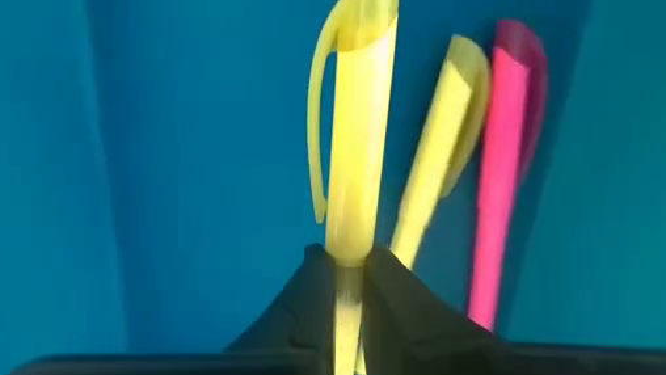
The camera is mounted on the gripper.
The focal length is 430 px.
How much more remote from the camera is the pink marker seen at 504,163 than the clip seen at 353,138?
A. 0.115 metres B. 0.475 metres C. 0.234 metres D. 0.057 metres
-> D. 0.057 metres
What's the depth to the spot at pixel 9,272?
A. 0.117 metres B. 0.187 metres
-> A. 0.117 metres
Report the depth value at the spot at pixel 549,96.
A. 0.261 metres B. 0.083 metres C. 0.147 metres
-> C. 0.147 metres
